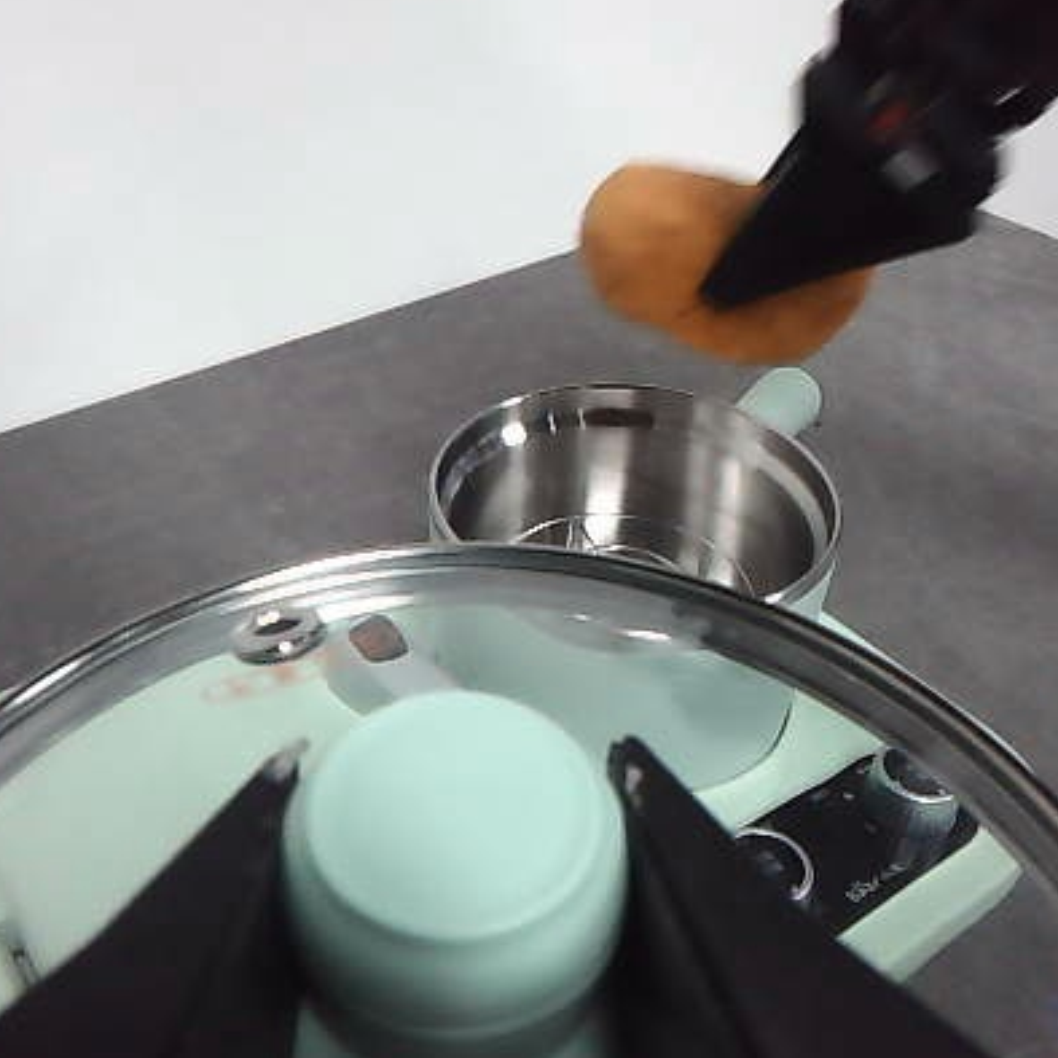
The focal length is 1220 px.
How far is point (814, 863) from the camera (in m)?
0.427
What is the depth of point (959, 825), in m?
0.443
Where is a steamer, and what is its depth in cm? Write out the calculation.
Position in the image: (637, 482)
Opposite edges: (468, 423), (839, 499)
Span in pixels = sqrt((839 - 468)^2 + (499 - 423)^2) = 379 px
Physical span ≈ 14.9 cm
Depth = focal length * physical span / span in pixels = 1220 * 14.9 / 379 = 48.0 cm
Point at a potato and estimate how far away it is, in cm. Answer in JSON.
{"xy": [664, 253], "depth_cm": 39.5}
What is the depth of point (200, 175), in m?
0.760
